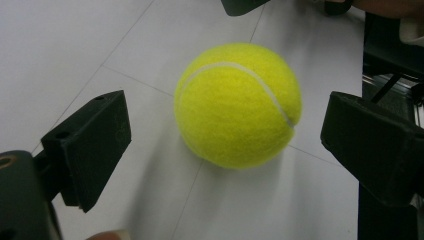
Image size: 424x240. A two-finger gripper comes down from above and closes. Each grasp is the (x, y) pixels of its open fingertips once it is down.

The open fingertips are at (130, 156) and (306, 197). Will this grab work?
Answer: No

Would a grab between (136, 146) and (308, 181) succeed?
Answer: No

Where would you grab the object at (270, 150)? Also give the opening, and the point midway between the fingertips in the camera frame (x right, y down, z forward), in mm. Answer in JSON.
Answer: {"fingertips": [[163, 73], [300, 154]], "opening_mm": 87, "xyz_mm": [10, -4, 119]}

